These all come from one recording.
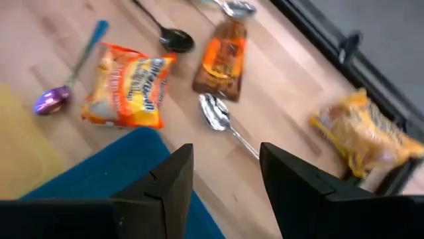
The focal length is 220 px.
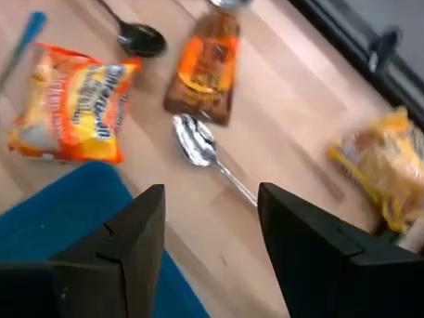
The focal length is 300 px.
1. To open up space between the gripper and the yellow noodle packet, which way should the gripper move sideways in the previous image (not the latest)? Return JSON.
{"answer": "left"}
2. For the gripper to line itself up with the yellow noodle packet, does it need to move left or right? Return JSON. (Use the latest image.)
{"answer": "right"}
